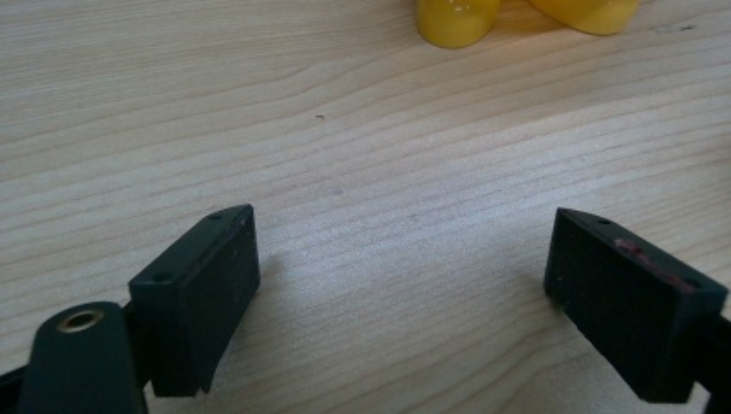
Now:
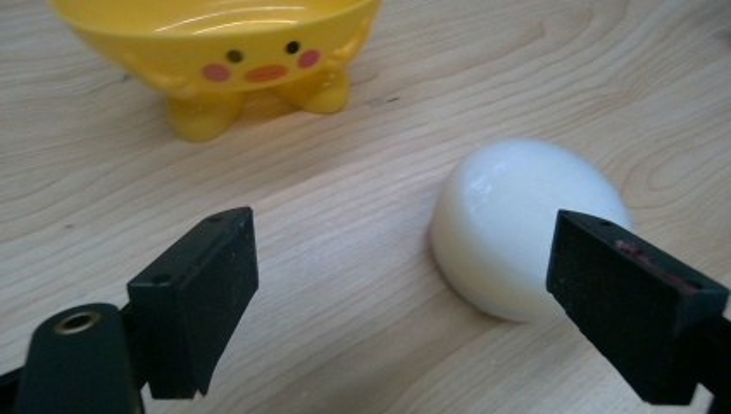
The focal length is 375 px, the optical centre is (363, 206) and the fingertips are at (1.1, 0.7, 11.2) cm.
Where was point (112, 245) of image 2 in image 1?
[366, 144]
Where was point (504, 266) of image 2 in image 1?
out of view
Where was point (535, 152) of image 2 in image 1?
out of view
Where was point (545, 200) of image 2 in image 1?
out of view
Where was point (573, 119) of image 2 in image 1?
out of view
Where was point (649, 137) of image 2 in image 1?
out of view
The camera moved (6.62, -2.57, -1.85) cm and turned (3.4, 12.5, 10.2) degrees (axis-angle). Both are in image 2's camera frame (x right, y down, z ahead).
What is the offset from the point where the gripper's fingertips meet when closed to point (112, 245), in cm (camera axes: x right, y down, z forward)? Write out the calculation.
Match in image 1: (366, 144)
Lens distortion: small
Without the rotation = (366, 144) rotated by (-3.4, -12.5, -10.2) degrees = (274, 173)
Shift in x = 274 − 112 = 162 px
Pixels from centre = 274 − 363 = -89 px
Depth = (focal length × move right − pixels from centre × move ahead) / shift = (375 × 6.62 − (-89) × (-1.85)) / 162 = (2482.5 − 164.65) / 162 = 2317.85 / 162 = 14.3 cm
Right of the camera = (x − centre x) × depth / focal length = (112 − 363) × 14.3 / 375 = -9.6 cm
Down from the camera = (y − centre y) × depth / focal length = (245 − 206) × 14.3 / 375 = 1.5 cm
From the fingertips = (right, down, depth) − fingertips = (-9.6, 1.5, 14.3) − (1.1, 0.7, 11.2) = (-10.7, 0.8, 3.1) cm
Between the fingers? no
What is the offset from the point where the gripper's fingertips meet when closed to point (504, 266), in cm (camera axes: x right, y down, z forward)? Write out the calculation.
Match in image 1: out of view, so can't triangulate
Estimated depth ≈ 11.8 cm
Right of the camera = (x − centre x) × depth / focal length = (504 − 363) × 11.8 / 375 = 4.4 cm
Down from the camera = (y − centre y) × depth / focal length = (266 − 206) × 11.8 / 375 = 1.9 cm
From the fingertips = (right, down, depth) − fingertips = (4.4, 1.9, 11.8) − (1.1, 0.7, 11.2) = (3.3, 1.2, 0.6) cm
Between the fingers? maybe
